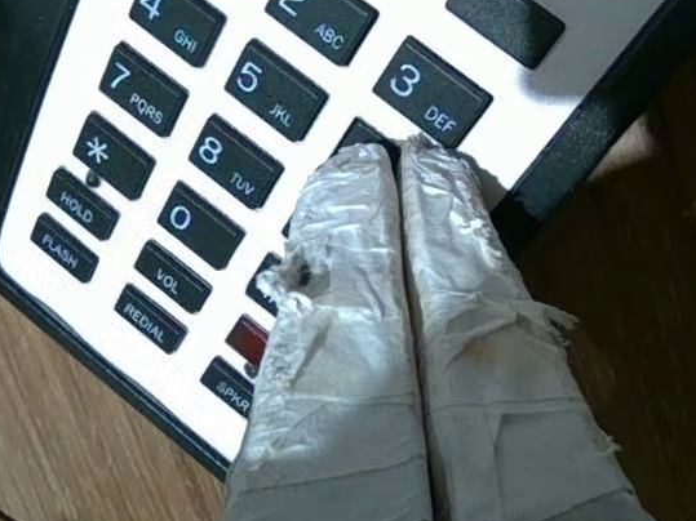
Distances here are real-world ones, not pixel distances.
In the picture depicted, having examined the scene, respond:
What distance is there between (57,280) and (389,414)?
10.2 centimetres

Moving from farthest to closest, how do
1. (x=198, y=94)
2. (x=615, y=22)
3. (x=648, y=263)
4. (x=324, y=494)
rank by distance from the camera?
1. (x=648, y=263)
2. (x=198, y=94)
3. (x=615, y=22)
4. (x=324, y=494)

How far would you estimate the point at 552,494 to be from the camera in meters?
0.077

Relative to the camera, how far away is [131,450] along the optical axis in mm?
214

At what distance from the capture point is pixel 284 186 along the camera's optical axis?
0.427ft

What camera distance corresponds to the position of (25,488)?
0.233 meters

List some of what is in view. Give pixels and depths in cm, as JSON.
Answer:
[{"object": "keypad", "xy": [267, 78], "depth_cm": 12.2}]

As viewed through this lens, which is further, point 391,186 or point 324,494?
point 391,186

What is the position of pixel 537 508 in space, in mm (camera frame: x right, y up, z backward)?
(17, -22, -76)

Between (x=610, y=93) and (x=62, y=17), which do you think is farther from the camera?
(x=62, y=17)

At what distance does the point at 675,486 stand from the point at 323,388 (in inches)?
4.23

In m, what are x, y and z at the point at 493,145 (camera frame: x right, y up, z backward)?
(0.020, 0.016, -0.113)

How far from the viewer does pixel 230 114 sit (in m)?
0.129

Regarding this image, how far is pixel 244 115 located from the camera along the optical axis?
128 millimetres

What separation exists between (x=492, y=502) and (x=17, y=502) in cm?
19.8

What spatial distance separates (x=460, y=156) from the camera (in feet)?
0.378

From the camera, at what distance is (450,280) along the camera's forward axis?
98 millimetres

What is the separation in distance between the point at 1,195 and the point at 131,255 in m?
0.032
